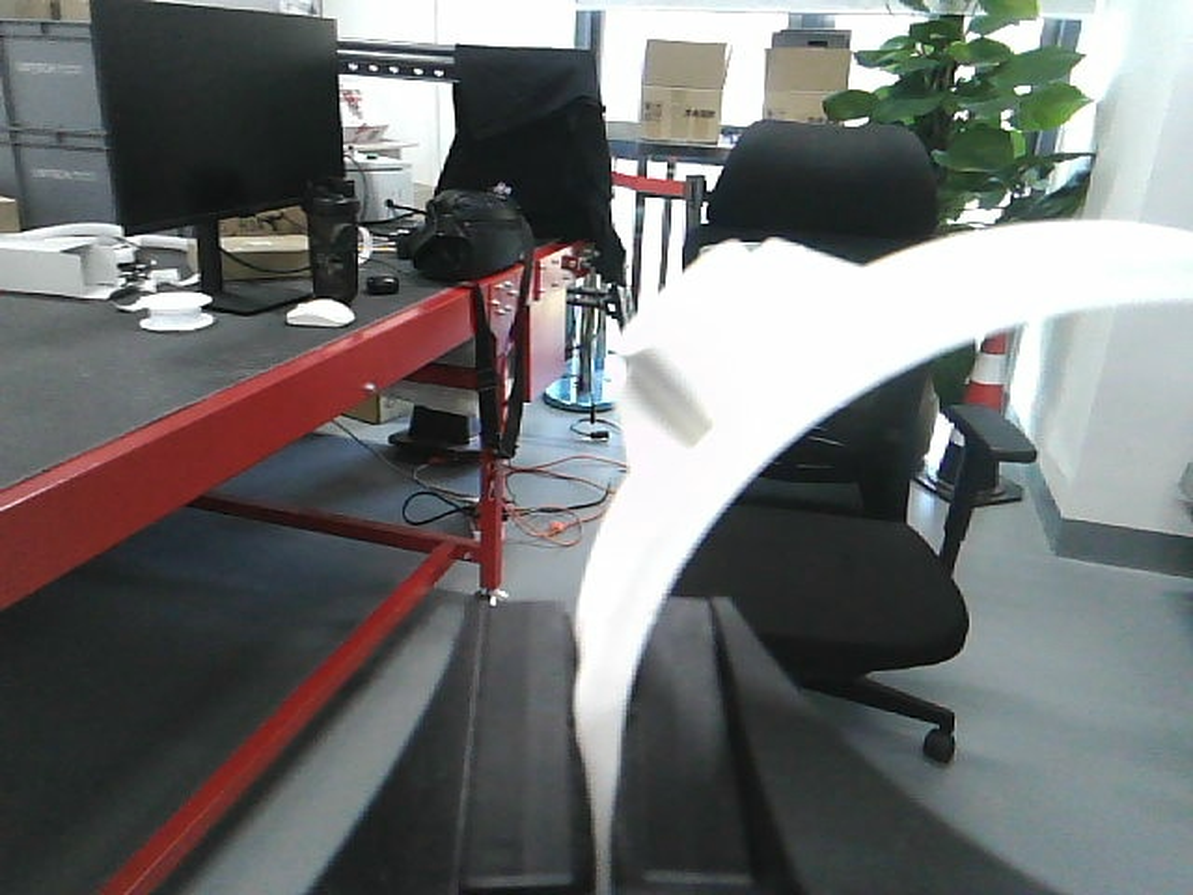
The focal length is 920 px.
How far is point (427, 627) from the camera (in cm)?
196.6
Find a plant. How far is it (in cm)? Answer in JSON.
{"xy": [975, 97], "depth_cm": 248.8}
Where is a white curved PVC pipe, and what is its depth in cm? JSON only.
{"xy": [780, 312], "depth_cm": 9.5}
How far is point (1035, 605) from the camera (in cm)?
211.3
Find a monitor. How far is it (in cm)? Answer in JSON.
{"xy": [220, 97], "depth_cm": 140.8}
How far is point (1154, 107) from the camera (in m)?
2.022
